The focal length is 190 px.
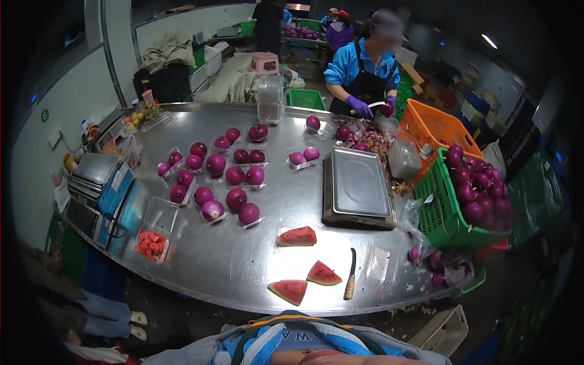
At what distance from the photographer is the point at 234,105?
112.6 cm

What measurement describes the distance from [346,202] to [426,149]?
0.549 meters

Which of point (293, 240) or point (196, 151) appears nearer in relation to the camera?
point (293, 240)

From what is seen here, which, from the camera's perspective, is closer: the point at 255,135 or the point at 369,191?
the point at 369,191

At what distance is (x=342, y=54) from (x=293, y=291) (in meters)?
1.179

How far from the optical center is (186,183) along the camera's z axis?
694 mm

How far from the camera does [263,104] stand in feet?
3.150

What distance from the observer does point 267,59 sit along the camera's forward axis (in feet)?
5.672

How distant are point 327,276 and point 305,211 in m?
0.287

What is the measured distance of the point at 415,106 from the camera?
3.305 ft

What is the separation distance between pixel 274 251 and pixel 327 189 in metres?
0.329

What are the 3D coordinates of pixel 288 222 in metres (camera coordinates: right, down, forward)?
(-0.040, 0.179, 0.726)

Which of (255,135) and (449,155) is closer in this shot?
(449,155)

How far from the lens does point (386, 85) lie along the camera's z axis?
3.267 feet

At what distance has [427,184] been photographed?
786 millimetres

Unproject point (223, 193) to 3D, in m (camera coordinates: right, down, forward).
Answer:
(-0.299, 0.068, 0.701)

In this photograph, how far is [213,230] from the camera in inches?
26.21

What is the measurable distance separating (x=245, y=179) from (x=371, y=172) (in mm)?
555

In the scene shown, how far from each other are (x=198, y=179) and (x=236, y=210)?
0.261 m

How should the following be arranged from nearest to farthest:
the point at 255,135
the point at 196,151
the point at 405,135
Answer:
the point at 196,151 → the point at 255,135 → the point at 405,135

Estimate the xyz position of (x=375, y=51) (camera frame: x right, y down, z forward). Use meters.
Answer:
(0.445, -0.723, 0.834)

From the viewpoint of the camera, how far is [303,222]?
728 millimetres

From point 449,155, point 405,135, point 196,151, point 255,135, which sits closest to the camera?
point 449,155
